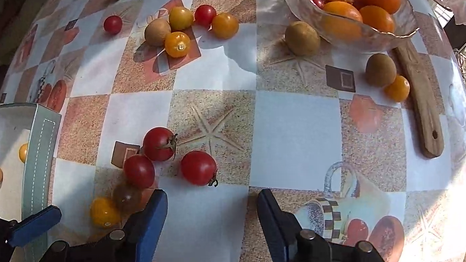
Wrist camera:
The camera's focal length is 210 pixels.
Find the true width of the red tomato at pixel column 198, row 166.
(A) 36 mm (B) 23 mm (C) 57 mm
B
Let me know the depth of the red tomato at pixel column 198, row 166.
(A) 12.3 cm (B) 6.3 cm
A
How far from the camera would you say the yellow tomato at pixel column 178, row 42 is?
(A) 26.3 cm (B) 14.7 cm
B
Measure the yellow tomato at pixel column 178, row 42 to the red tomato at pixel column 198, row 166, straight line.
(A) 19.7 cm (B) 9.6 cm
B
